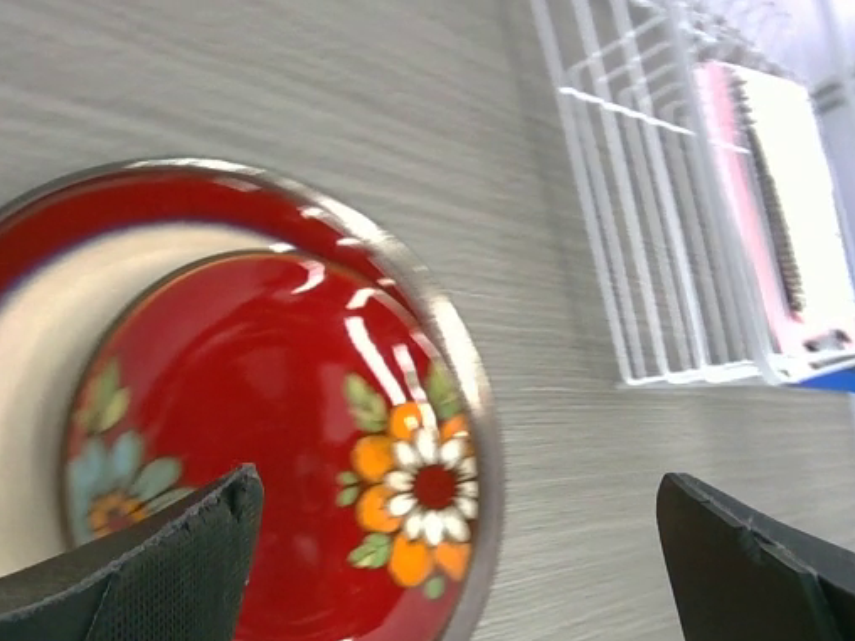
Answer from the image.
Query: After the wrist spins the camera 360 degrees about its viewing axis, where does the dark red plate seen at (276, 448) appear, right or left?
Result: left
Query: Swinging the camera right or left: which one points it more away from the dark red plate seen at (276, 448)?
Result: right
